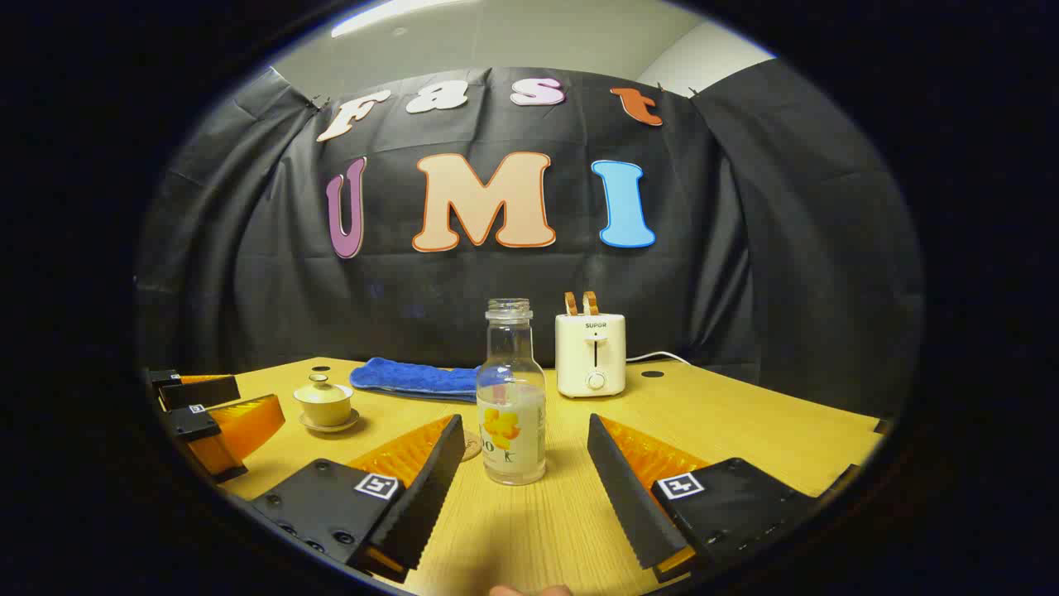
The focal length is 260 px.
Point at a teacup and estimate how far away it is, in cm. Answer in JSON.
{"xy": [325, 404], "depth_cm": 24.7}
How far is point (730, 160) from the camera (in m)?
0.65
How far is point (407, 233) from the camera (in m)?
0.68
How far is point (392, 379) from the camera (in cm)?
46.7
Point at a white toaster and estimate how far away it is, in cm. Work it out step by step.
Position in the image: (590, 353)
Edges: (555, 355), (625, 355)
Span in the image = 625 - 555 = 70 px
Real span ≈ 13.4 cm
Distance from the camera = focal length × real span / span in the image = 260 × 13.4 / 70 = 49.8 cm
